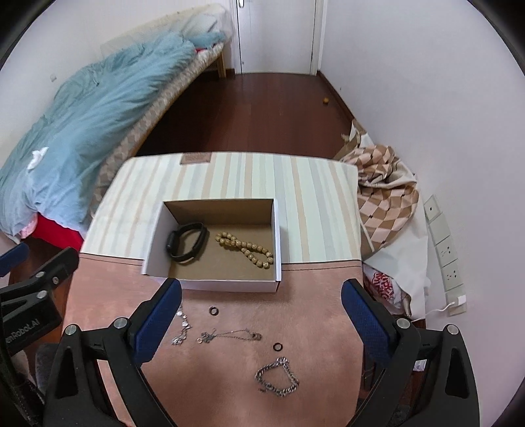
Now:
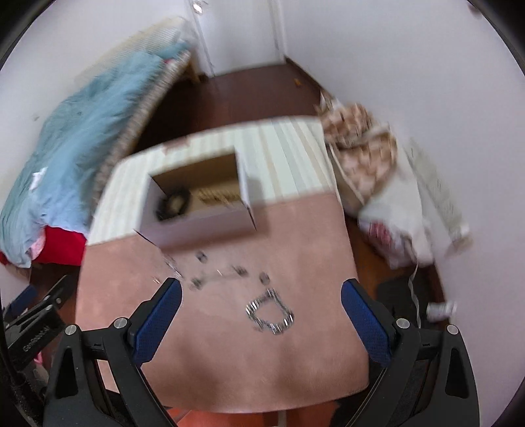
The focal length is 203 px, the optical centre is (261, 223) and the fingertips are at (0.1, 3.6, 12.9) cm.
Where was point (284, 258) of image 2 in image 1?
[301, 329]
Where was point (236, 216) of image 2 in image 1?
[261, 285]
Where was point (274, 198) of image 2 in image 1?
[301, 260]
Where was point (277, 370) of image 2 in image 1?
[275, 424]
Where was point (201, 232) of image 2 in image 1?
[218, 288]
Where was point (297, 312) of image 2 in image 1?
[303, 381]
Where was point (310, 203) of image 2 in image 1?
[337, 273]
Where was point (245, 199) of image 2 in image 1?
[276, 271]
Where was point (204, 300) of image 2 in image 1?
[213, 355]
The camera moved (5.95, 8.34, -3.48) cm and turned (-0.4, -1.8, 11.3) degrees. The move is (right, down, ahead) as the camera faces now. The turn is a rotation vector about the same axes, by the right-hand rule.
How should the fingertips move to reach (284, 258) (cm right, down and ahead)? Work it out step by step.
Match in image 1: (301, 329)
Lens distortion: too large to triangulate
Estimated depth ≈ 29.2 cm
Right of the camera = (x - centre x) × depth / focal length = (284 - 261) × 29.2 / 203 = 3.3 cm
Down from the camera = (y - centre y) × depth / focal length = (258 - 223) × 29.2 / 203 = 5.0 cm
Offset = (right, down, depth) - fingertips = (3.3, 5.0, 29.2) - (0.1, 3.6, 12.9) = (3.2, 1.4, 16.3) cm
Between the fingers? no
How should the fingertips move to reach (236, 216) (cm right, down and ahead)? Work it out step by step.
Match in image 1: (261, 285)
Lens distortion: small
With the camera's turn undone = (261, 285) rotated by (0.4, 1.8, -11.3) degrees = (279, 282)
Disparity in y = 282 - 216 = 66 px
Pixels from centre = 282 - 223 = 59 px
Depth = (focal length × move down - pixels from centre × move ahead) / disparity = (203 × 8.34 - 59 × (-3.48)) / 66 = (1693.02 - (-205.32)) / 66 = 1898.34 / 66 = 28.8 cm
Right of the camera = (x - centre x) × depth / focal length = (236 - 261) × 28.8 / 203 = -3.5 cm
Down from the camera = (y - centre y) × depth / focal length = (216 - 223) × 28.8 / 203 = -1.0 cm
Offset = (right, down, depth) - fingertips = (-3.5, -1.0, 28.8) - (0.1, 3.6, 12.9) = (-3.6, -4.6, 15.9) cm
Between the fingers? no
